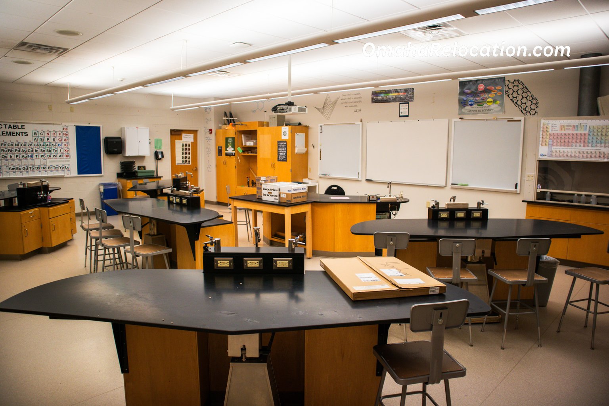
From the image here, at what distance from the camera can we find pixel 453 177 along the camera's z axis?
716cm

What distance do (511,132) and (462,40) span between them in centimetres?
238

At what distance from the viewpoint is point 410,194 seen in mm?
7781

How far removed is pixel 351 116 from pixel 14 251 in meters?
6.66

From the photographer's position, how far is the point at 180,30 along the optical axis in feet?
14.3

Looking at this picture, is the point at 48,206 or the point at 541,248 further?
the point at 48,206

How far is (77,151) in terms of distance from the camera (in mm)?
9242

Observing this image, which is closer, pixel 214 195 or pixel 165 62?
pixel 165 62

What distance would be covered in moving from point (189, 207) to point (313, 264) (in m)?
1.95

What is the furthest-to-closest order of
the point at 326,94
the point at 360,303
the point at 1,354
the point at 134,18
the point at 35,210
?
the point at 326,94 > the point at 35,210 > the point at 134,18 > the point at 1,354 > the point at 360,303

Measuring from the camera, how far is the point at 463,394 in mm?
2713

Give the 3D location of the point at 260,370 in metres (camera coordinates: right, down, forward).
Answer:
(-0.23, 0.87, 1.99)

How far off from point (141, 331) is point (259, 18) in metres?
3.20

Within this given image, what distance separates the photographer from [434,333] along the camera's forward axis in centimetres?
186

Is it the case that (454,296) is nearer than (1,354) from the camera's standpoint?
Yes

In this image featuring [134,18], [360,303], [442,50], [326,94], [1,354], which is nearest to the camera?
[360,303]

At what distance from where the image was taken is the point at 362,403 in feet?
7.46

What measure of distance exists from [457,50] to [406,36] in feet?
3.59

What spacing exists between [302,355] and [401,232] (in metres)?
1.53

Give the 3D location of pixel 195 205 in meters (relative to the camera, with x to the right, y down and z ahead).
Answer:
(-1.51, 0.04, 5.28)

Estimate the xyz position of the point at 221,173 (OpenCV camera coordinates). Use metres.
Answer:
(-2.43, -0.86, 11.20)

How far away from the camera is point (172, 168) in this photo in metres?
11.1

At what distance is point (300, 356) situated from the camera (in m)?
2.51
